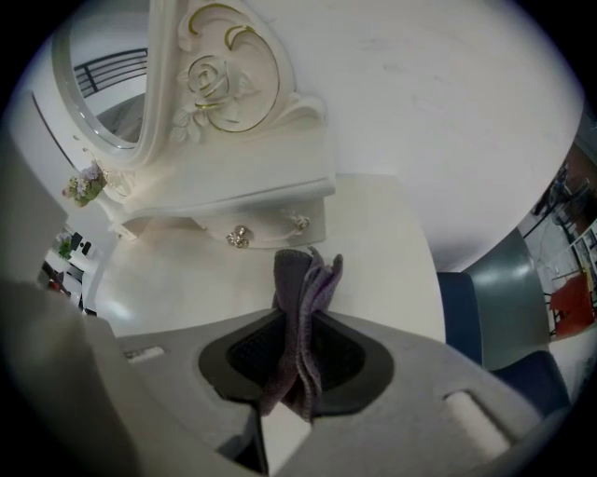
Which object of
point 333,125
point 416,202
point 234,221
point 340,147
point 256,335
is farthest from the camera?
point 416,202

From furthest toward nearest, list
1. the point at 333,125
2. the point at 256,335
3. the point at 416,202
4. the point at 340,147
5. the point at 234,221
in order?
1. the point at 416,202
2. the point at 340,147
3. the point at 333,125
4. the point at 234,221
5. the point at 256,335

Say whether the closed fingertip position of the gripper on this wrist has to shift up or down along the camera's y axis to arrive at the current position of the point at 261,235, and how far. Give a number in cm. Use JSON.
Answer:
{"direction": "up", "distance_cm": 5.7}

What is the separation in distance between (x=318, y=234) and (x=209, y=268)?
0.518 feet

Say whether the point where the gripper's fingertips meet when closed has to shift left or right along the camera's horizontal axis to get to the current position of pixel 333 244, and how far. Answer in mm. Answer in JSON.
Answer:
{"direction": "right", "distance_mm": 47}

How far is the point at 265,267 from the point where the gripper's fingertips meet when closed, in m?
0.07

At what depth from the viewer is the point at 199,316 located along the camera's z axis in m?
0.14

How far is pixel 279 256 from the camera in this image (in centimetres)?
11.7

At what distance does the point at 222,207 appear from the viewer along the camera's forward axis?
0.341 ft

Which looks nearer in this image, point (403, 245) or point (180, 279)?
point (403, 245)

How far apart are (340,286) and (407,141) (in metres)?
0.23

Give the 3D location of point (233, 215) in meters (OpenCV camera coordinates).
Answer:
(-0.062, -0.022, 0.125)

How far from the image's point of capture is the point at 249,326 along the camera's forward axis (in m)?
0.07

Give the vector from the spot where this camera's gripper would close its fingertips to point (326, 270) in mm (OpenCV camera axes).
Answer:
(28, -28, 1)

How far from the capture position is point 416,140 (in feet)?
0.50

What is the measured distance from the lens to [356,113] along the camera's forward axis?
148mm

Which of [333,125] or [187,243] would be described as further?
[187,243]

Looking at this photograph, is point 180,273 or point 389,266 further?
point 180,273

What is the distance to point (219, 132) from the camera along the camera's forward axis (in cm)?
15.9

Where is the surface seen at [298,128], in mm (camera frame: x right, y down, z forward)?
(-1, -136, 146)

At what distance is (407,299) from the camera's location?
4.54 inches

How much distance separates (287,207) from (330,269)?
62 millimetres

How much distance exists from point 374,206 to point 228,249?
0.22 m

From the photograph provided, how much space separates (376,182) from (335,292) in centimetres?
19.1

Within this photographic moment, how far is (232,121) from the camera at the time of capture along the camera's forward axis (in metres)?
0.14

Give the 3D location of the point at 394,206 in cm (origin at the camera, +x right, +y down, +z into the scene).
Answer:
(13.5, -4.7, 17.7)

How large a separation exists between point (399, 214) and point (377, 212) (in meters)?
0.03
